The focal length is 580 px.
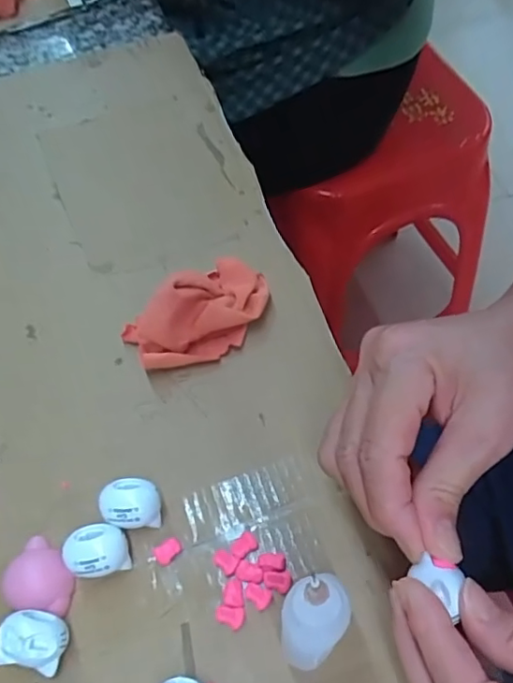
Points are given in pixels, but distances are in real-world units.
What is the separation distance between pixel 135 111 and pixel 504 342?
28.6 cm

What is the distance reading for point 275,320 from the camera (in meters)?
0.313

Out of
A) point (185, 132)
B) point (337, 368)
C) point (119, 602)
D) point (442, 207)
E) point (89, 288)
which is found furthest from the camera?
point (442, 207)

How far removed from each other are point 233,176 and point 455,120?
488 mm

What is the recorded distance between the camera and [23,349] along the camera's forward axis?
318mm

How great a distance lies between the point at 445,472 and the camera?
7.96 inches

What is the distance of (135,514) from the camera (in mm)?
244

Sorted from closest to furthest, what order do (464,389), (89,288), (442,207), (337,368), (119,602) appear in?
(464,389), (119,602), (337,368), (89,288), (442,207)

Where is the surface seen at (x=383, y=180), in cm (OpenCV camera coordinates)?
(15.7, -18.6, 72.2)

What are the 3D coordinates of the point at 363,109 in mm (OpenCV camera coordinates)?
(118, -236, 649)

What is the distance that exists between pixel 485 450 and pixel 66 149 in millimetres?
315

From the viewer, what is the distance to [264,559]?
0.240 metres

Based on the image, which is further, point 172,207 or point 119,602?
point 172,207

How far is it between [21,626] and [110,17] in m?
0.432

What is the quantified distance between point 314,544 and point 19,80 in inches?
14.48

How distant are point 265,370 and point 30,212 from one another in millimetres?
174

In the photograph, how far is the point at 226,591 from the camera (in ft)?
0.762

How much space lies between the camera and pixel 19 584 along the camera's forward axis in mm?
240

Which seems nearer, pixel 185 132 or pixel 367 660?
pixel 367 660

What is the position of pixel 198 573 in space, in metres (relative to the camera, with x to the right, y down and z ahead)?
(-0.025, 0.104, 0.245)

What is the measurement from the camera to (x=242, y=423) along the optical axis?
28.1 centimetres

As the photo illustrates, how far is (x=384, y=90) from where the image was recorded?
643mm

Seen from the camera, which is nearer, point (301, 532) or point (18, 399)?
point (301, 532)
